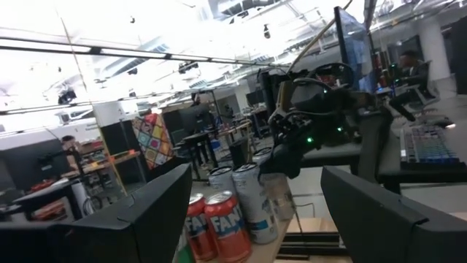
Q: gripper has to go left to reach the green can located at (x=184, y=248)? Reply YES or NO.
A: YES
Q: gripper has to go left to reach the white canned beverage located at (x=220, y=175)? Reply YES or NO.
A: YES
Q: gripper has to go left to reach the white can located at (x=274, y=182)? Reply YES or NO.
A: NO
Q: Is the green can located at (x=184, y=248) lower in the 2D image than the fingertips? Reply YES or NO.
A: YES
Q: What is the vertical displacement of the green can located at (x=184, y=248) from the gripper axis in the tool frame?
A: 26.3 cm down
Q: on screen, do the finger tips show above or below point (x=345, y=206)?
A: above
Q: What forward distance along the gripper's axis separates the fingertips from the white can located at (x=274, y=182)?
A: 35.1 cm
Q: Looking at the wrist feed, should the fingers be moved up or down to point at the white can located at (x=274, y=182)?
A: down
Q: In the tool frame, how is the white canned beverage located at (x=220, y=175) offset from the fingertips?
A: 4.3 cm left, 18.8 cm down, 32.5 cm forward
